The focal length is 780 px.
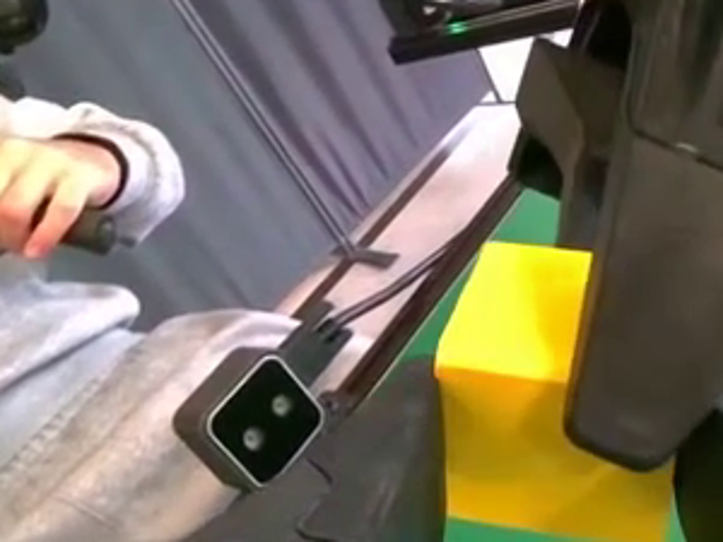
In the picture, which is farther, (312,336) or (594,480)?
(312,336)

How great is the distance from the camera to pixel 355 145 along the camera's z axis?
8.093 feet

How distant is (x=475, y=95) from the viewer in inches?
110.30

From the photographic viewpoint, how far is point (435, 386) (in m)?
0.097

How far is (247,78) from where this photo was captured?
7.277 ft

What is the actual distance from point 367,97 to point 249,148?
446 millimetres

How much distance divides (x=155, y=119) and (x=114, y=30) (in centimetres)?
22.7

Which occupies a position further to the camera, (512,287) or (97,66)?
(97,66)

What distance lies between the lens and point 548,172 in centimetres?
19.0

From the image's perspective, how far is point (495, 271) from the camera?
117 millimetres

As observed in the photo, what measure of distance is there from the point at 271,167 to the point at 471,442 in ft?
7.309

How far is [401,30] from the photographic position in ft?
2.423

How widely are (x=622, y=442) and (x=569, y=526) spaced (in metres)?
0.024

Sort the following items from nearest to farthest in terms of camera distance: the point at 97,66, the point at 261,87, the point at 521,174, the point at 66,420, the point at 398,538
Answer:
the point at 398,538
the point at 521,174
the point at 66,420
the point at 97,66
the point at 261,87

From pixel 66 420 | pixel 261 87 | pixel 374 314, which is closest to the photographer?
pixel 374 314

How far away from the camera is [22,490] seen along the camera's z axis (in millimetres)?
563

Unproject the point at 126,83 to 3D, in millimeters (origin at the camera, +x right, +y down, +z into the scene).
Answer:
(-558, -458, 2025)

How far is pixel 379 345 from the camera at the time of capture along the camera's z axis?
39.1 cm

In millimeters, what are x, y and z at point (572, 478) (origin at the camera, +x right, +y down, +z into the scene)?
(28, 28, 103)

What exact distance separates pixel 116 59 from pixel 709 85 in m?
2.077

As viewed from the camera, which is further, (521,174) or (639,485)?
(521,174)

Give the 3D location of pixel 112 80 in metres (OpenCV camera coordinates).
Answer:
(-0.585, -0.458, 2.004)

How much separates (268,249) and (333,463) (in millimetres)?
2248
